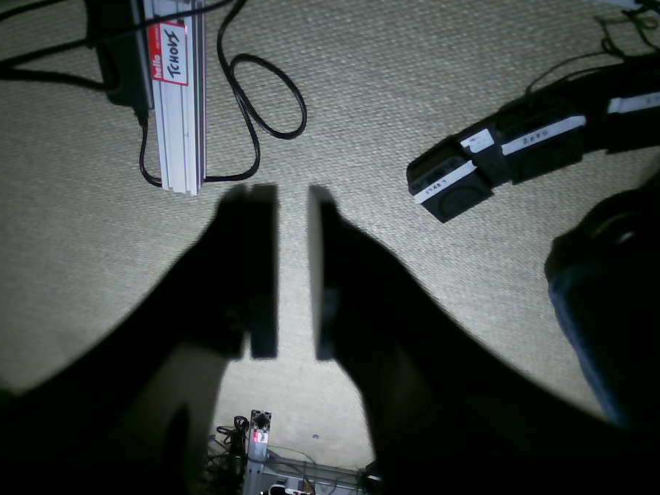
Would you say pixel (448, 248) is behind pixel (639, 27), depth-wise, from the camera's view? (Y/N)
=> Y
Of pixel (367, 56) and pixel (320, 430), which sits deeper in the scene?
=> pixel (320, 430)
dist pixel (448, 248) to pixel (505, 143), in centimetres? Don't use digits.
=> twenty-five centimetres
Give the depth of pixel (421, 142) relative to the camera. I need it in centimetres. Don't use digits.
=> sixty-six centimetres
How far are pixel (639, 27) and pixel (367, 56) from each other, in centimetres? Don't use digits.
=> thirty-five centimetres
Estimate the true distance between pixel (320, 430) and pixel (462, 200). I need it in centimetres. Don't use digits.
=> ninety-seven centimetres
